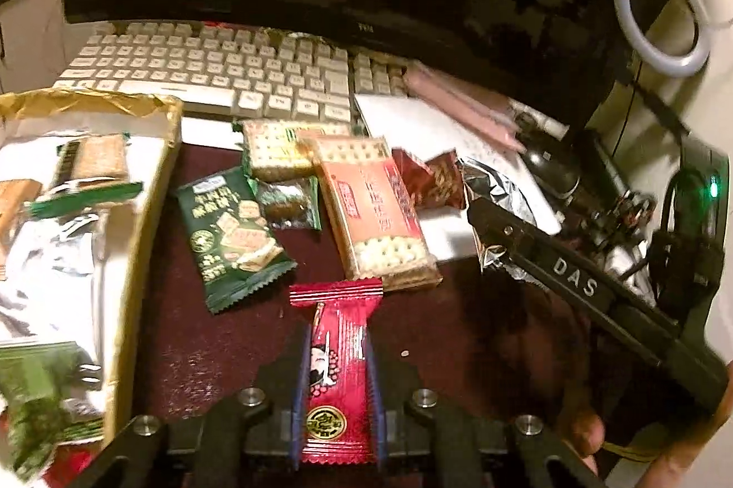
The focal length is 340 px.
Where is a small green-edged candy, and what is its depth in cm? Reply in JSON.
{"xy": [289, 203], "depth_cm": 20.5}
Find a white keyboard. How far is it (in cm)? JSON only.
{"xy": [227, 67], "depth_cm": 26.3}
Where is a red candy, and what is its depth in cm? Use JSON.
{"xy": [337, 381], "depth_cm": 10.4}
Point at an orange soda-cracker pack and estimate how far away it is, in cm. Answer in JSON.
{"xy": [377, 215], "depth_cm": 20.7}
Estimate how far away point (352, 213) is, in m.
0.202
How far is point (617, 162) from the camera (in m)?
0.330
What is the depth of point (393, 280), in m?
0.197
